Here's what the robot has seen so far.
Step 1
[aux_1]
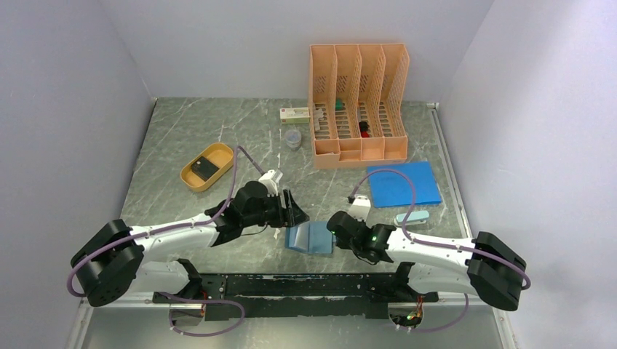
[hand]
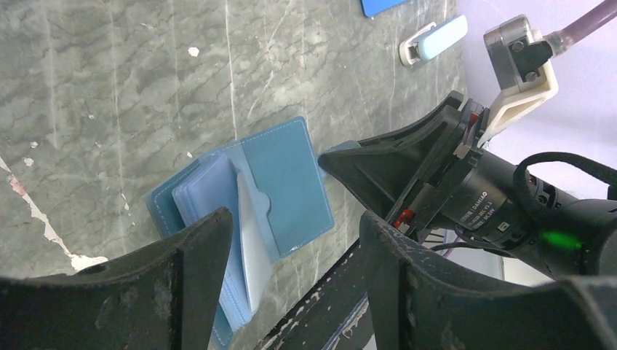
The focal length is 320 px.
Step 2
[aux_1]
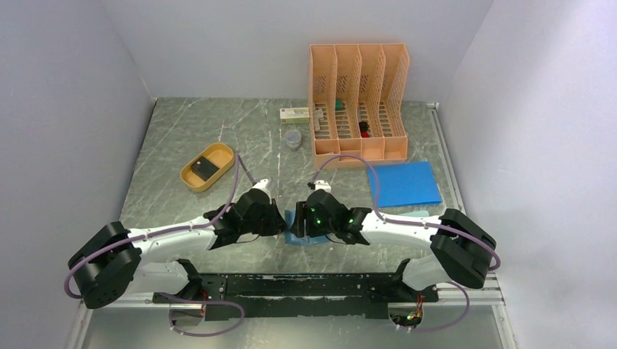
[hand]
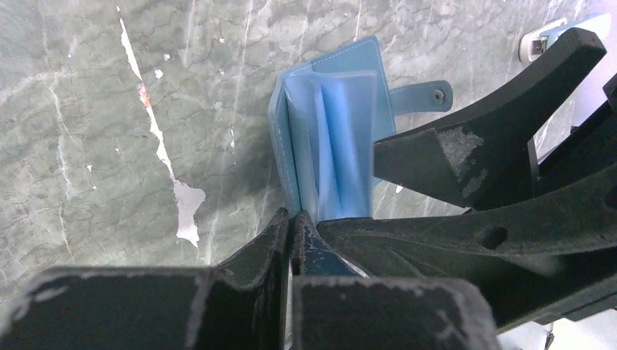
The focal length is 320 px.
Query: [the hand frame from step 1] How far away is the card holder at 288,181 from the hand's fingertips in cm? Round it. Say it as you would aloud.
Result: Eleven centimetres
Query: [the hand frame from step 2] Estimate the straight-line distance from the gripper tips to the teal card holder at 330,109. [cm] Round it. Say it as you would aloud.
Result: Five centimetres
